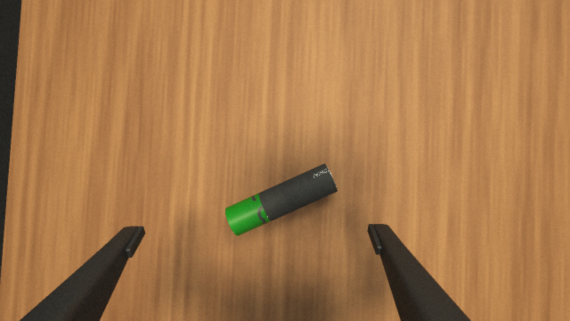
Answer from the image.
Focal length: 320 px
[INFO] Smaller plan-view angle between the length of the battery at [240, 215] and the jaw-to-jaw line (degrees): 24°
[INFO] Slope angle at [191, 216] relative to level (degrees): 0°
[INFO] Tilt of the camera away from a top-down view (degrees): 4°
